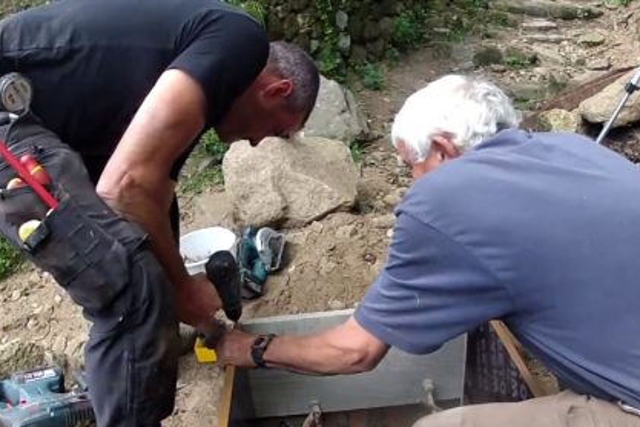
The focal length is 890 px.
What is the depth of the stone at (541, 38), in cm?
788.7
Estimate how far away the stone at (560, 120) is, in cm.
534.8
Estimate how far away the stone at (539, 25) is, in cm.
814.1
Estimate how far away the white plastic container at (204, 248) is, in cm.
348.2
